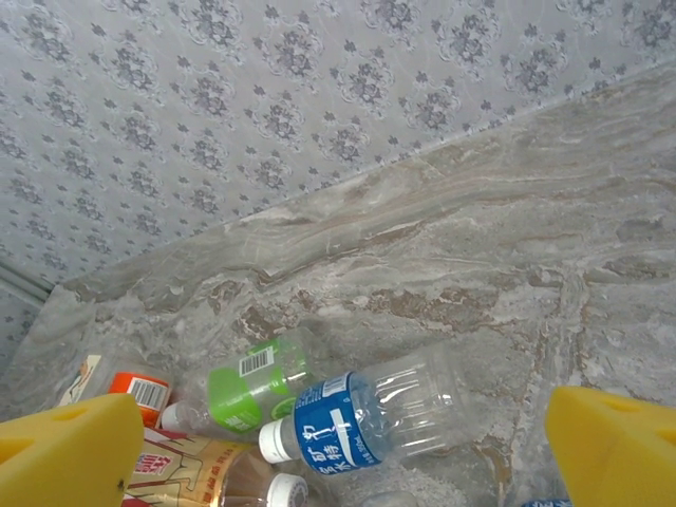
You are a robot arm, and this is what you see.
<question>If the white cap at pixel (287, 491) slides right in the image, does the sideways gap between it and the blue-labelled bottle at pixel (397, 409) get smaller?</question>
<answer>yes</answer>
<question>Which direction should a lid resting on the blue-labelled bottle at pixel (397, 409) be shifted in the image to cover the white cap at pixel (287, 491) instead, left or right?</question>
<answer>left</answer>
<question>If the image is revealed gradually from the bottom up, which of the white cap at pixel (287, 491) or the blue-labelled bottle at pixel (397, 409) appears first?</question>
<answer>the white cap</answer>
